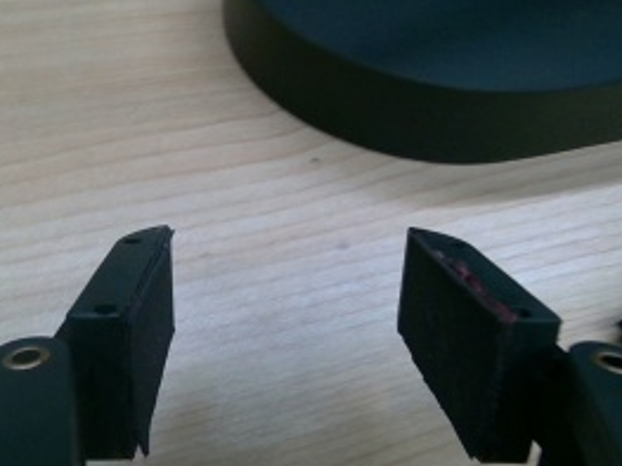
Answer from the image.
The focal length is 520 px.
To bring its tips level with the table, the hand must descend two centimetres.
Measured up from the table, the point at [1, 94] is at zero centimetres.
